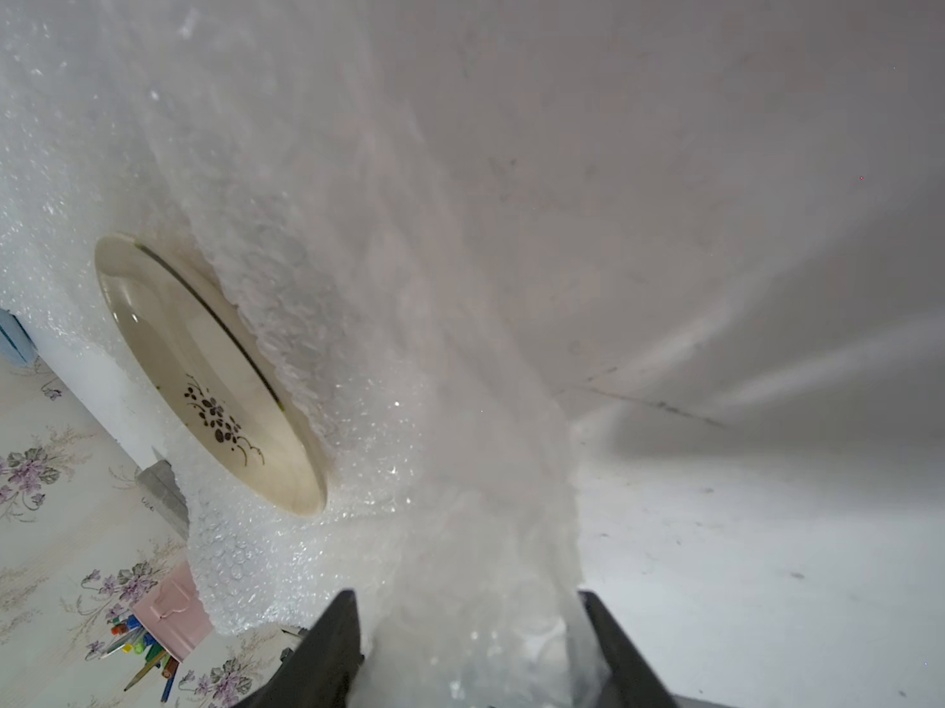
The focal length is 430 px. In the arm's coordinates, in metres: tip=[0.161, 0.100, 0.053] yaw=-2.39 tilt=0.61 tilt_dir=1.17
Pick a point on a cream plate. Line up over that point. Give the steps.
Cream plate: pixel (214, 383)
Where the gripper would land: (550, 460)
Gap right in the image ≈ -0.189 m
Gap up in the image ≈ -0.057 m, after correcting for the viewing angle (in raw pixels, the point is above the landing spot)
Image right, in the arm's axes = (cos(yaw), sin(yaw)) = (cos(-2.39), sin(-2.39)) = (-0.731, -0.683)
Image up, in the arm's axes = (-sin(yaw), cos(yaw)) = (0.683, -0.731)
Move = gap right × image right + gap up × image up = -0.189 × (-0.731, -0.683) + (-0.057) × (0.683, -0.731) = (0.099, 0.171) m
Goal = tip + move = (0.161, 0.100) + (0.099, 0.171) = (0.260, 0.271) m
Length of the move = √(0.099² + 0.171²) = 0.198 m
Already lined up (within 0.02 m)? 0.198 ≥ 0.02, so no
